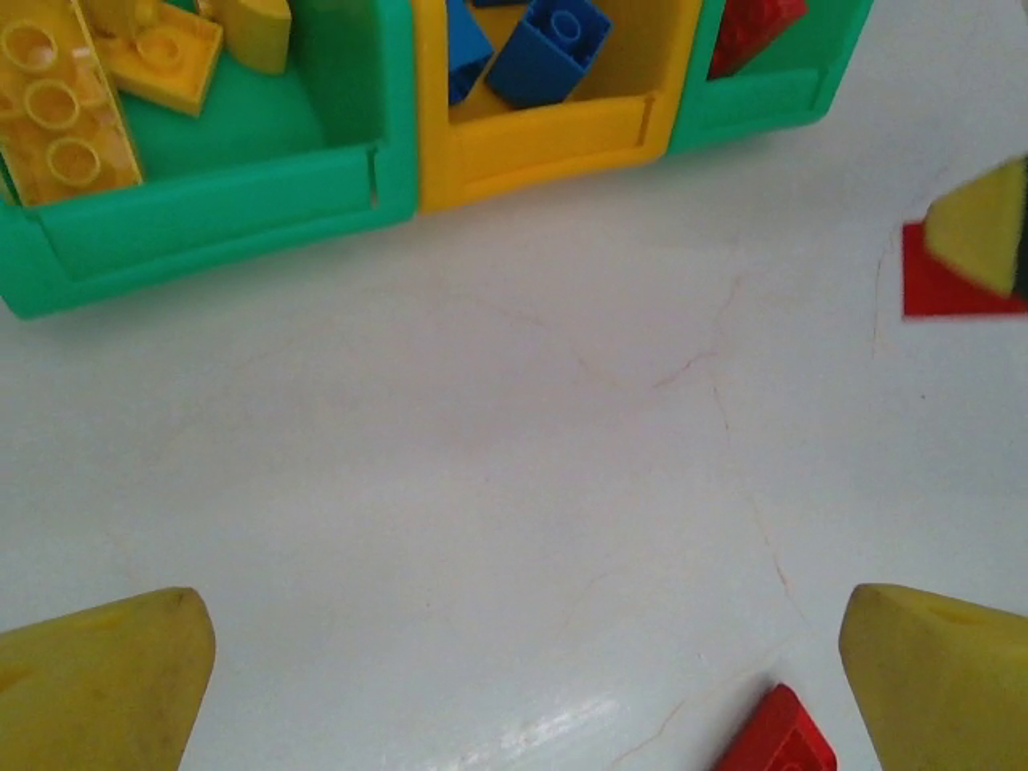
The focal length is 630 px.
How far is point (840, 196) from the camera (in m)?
0.370
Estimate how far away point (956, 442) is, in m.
0.372
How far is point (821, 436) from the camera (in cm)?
32.5
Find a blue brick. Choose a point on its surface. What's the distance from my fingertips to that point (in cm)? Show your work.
Where the fingertips would meet: at (525, 619), depth: about 9.4 cm
Blue brick: at (554, 44), depth: about 24.4 cm
Forward = object depth - fingertip depth = 24.4 - 9.4 = 15.0 cm
Right of the fingertips: about 1.4 cm
Down from the fingertips: about -16.7 cm
Total distance = sqrt(forward^2 + right^2 + down^2) = sqrt(15.0^2 + 1.4^2 + (-16.7)^2) = 22.5 cm
